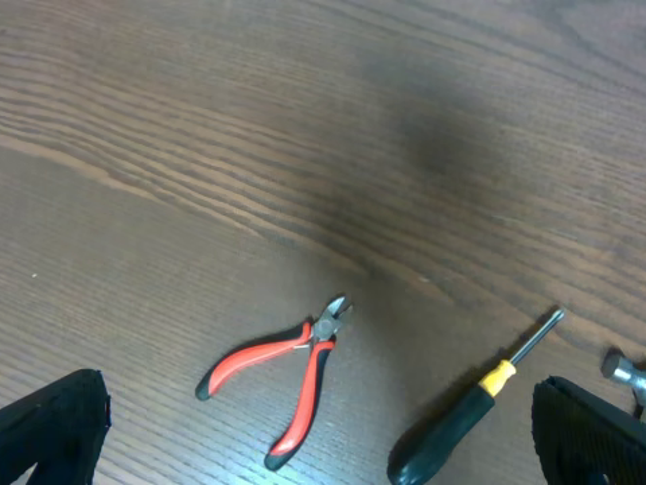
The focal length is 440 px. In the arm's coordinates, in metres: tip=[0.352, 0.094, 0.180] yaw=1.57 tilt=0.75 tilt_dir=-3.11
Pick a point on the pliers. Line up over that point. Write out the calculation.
Pliers: at (311, 336)
Where the gripper would land: (328, 382)
Error right in the picture: about -0.010 m
Error up in the picture: about 0.028 m
Picture right, in the arm's axes = (cos(yaw), sin(yaw)) = (cos(1.57), sin(1.57)) = (0.001, 1.000)
Picture up, in the arm's axes = (-sin(yaw), cos(yaw)) = (-1.000, 0.001)
Move = error right * picture right + error up * picture up = -0.010 * (0.001, 1.000) + 0.028 * (-1.000, 0.001) = (-0.028, -0.010) m
New position = tip + move = (0.352, 0.094) + (-0.028, -0.010) = (0.324, 0.084) m
Distance to move = sqrt((-0.028)^2 + (-0.010)^2) = 0.030 m
Lined up already (within 0.02 m)? 0.030 >= 0.02, so no
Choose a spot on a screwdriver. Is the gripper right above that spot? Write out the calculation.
Screwdriver: at (416, 462)
Where the gripper would land: (328, 382)
Error right in the picture: about 0.052 m
Error up in the picture: about -0.044 m
Picture right, in the arm's axes = (cos(yaw), sin(yaw)) = (cos(1.57), sin(1.57)) = (0.001, 1.000)
Picture up, in the arm's axes = (-sin(yaw), cos(yaw)) = (-1.000, 0.001)
Move = error right * picture right + error up * picture up = 0.052 * (0.001, 1.000) + (-0.044) * (-1.000, 0.001) = (0.044, 0.052) m
New position = tip + move = (0.352, 0.094) + (0.044, 0.052) = (0.396, 0.146) m
Distance to move = sqrt(0.044^2 + 0.052^2) = 0.068 m
Lined up (within 0.02 m)? 0.068 >= 0.02, so no
